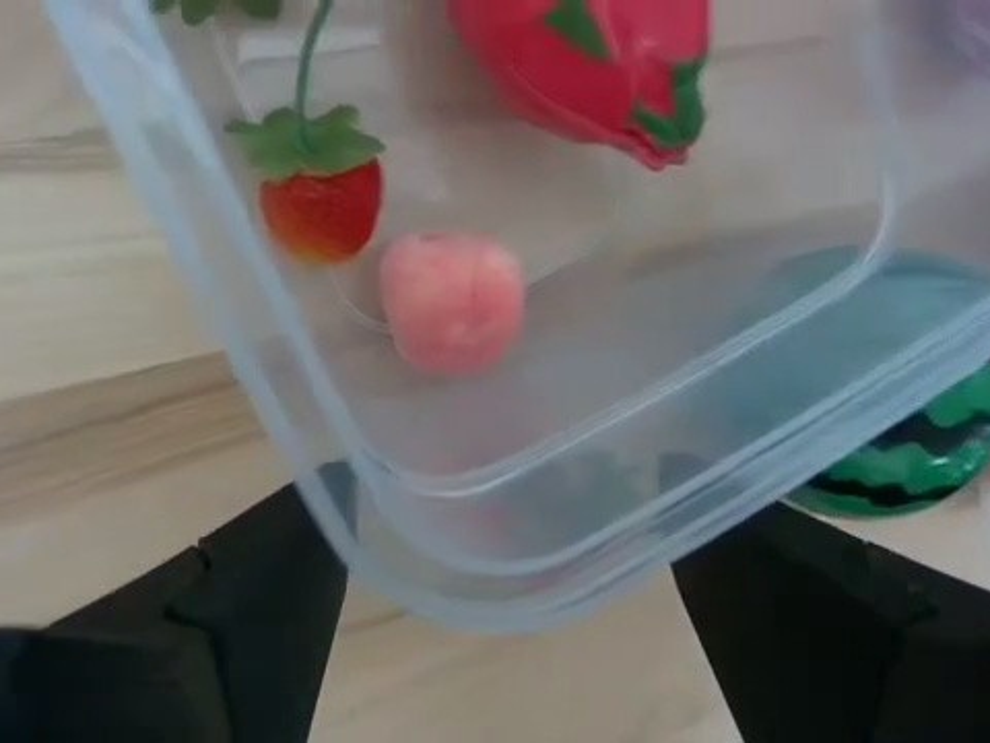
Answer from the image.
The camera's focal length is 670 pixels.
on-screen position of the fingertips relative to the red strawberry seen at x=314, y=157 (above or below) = below
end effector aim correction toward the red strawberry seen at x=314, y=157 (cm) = left by 3.6, then up by 5.1
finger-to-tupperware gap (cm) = 12.0
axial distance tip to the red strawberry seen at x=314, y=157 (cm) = 3.6
